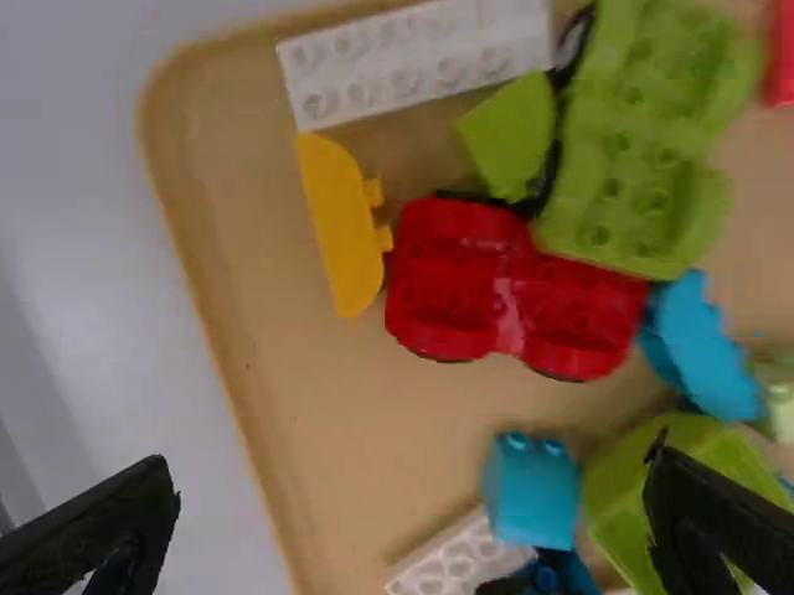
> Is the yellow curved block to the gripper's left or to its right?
Left.
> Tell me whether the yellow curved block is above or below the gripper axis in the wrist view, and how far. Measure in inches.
Up 1.2 inches.
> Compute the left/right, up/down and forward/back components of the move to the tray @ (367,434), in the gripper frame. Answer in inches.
Left 0.7 inches, down 2.9 inches, forward 3.8 inches.
